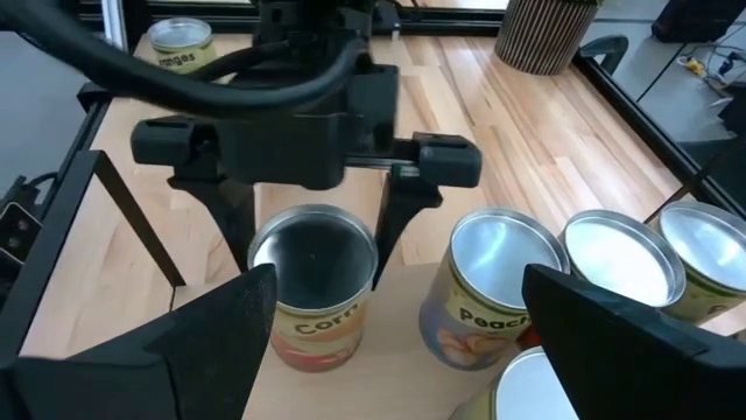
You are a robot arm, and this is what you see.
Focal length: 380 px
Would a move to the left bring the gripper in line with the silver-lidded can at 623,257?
no
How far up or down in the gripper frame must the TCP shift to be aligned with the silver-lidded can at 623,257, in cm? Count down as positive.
4.7
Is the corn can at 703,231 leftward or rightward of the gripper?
right
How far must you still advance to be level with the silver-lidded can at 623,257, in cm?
10.4
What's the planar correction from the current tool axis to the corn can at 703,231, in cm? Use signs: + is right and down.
(20.1, 3.9)
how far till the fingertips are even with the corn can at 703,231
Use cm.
12.4
